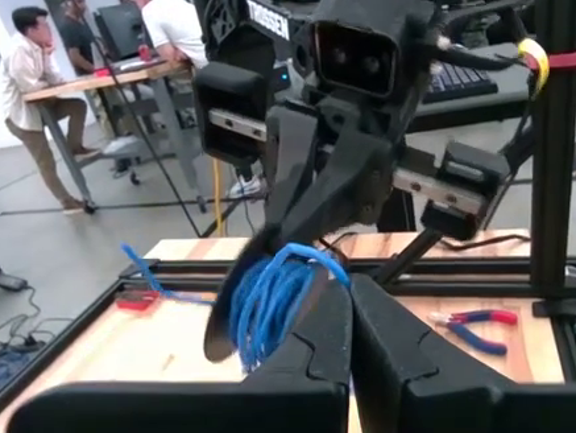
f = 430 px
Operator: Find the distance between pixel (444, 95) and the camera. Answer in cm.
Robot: 88.8 centimeters.
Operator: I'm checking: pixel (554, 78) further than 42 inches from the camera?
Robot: No.
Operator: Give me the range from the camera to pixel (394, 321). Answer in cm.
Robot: 7.6 centimeters.
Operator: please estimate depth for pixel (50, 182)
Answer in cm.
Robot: 320.2 centimeters.
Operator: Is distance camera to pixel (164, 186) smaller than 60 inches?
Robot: No.
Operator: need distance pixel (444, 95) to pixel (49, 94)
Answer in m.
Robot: 2.741 meters.
